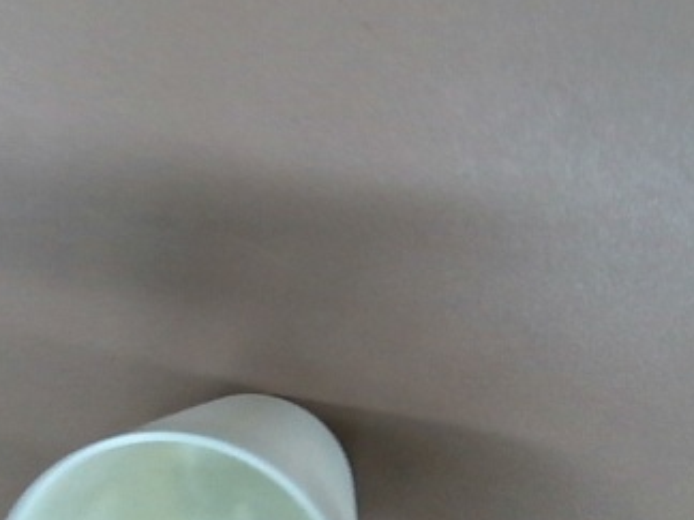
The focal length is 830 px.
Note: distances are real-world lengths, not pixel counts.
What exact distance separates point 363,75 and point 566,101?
54 millimetres

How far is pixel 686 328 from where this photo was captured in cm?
21.9

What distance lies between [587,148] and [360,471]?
10.7 cm

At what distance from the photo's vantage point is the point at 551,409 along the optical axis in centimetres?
22.5

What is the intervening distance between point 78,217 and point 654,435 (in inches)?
6.74

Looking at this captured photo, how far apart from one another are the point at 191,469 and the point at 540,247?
0.117 meters

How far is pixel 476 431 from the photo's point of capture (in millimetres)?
227

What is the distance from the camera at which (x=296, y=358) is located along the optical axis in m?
0.233

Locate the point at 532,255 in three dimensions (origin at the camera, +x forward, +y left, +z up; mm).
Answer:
(223, -49, 1)

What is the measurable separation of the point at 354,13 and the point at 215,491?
0.140 meters

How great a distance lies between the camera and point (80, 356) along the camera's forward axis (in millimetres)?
241

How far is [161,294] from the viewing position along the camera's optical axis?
237 mm

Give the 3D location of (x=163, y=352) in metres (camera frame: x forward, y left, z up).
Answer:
(0.238, 0.053, -0.027)

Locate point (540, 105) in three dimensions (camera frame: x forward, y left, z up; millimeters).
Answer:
(221, -51, 41)

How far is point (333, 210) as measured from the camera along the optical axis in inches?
9.04

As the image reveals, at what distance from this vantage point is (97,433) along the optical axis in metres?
0.242

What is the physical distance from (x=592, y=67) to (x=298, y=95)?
0.078 meters

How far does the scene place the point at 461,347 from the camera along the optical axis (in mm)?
227
